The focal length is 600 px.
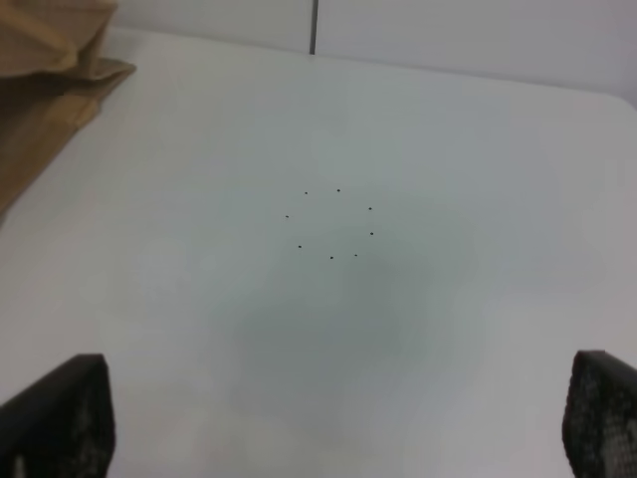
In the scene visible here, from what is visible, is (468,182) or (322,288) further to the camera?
(468,182)

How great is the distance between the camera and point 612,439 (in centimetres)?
10.1

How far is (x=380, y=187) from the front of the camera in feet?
1.850

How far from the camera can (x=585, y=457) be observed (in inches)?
4.32

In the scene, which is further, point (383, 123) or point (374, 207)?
point (383, 123)

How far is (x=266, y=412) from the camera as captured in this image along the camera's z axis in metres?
0.409

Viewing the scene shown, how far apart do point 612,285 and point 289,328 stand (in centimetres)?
26.7

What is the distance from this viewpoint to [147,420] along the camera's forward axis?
0.401m

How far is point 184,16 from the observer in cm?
70.9

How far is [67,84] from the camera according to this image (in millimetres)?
622

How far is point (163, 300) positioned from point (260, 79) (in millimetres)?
308

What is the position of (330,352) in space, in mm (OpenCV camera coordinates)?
(7, 82, 443)

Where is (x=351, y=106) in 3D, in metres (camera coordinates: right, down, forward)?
(0.033, -0.143, 0.647)

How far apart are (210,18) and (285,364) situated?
45.0 centimetres

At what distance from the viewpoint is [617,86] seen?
2.274ft

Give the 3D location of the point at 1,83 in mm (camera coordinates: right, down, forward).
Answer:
(-318, -156, 611)

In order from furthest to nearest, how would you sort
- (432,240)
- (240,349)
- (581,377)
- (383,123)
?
(383,123)
(432,240)
(240,349)
(581,377)

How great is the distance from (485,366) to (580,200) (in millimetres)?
215

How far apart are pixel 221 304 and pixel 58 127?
260 mm

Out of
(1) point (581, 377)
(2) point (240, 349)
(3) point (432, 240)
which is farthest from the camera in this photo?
(3) point (432, 240)

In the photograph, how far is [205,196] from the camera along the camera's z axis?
545 mm

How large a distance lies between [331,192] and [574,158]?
0.249 metres
